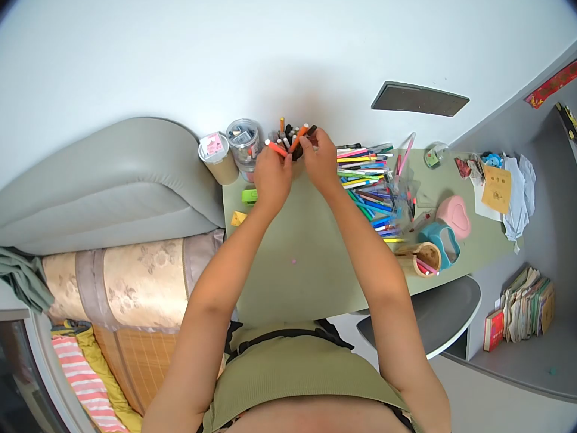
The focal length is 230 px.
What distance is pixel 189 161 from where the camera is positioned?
418 millimetres

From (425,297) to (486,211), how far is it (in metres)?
0.415

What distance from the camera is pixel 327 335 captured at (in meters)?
0.439

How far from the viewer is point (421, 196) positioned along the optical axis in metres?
0.627

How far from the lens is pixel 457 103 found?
39.5cm

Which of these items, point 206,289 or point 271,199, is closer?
point 206,289

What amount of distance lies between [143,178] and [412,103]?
22.24 inches

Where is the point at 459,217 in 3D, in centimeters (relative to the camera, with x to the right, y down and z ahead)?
(51.2, 0.1, 54.5)

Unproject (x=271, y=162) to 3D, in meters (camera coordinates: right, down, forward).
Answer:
(-0.032, -0.101, 0.416)

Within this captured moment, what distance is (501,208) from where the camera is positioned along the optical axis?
1.957 ft

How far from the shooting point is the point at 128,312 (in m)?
0.703

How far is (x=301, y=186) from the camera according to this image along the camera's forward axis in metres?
0.605

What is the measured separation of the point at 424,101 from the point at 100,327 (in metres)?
1.527

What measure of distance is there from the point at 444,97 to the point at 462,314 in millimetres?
622

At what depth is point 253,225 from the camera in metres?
0.380

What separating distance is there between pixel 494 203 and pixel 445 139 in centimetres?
35.1

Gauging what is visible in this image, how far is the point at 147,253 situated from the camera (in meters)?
0.744

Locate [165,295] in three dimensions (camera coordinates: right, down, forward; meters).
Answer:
(-0.453, 0.289, 0.718)

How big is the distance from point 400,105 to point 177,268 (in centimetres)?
83.3
